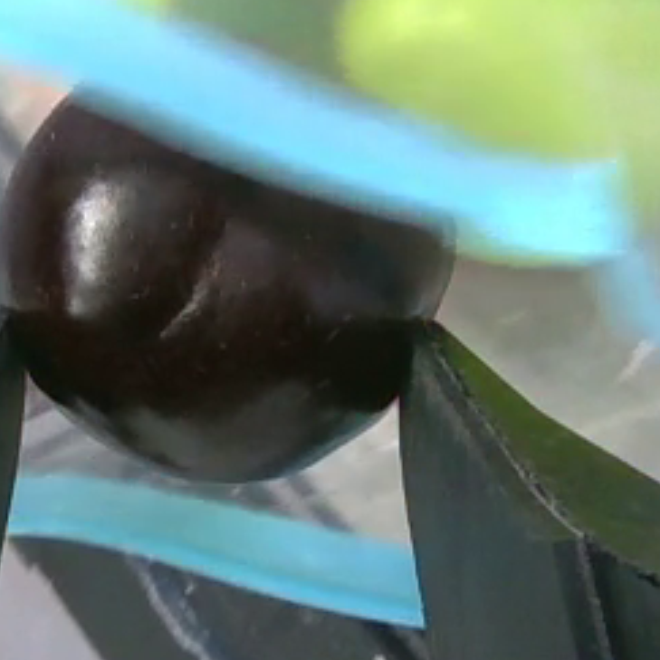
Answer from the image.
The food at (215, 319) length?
roughly 2.1 inches
